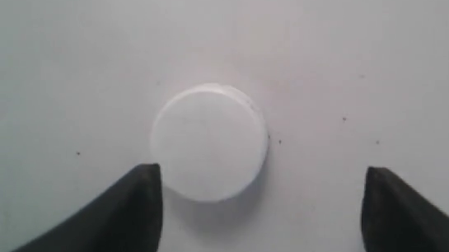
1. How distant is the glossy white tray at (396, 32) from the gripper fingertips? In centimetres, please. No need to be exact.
approx. 8 cm
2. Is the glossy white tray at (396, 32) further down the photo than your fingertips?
no
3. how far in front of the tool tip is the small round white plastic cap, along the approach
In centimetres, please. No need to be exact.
approx. 3 cm
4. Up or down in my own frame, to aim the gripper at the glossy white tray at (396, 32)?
up
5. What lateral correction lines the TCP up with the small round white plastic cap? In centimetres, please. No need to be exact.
left by 2 cm
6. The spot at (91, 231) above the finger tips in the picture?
no
